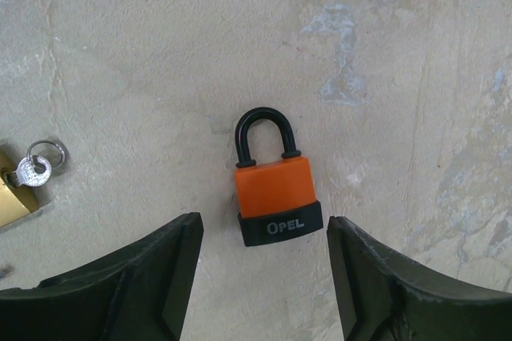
Hit the brass padlock at pixel (x=1, y=180) from its right side, as seen in the image: would it move toward the picture's middle?

no

Which way should the camera turn, left or right, for the brass padlock at pixel (x=1, y=180) to still be visible after whatever is at the centre of the current view has left the frame?

left

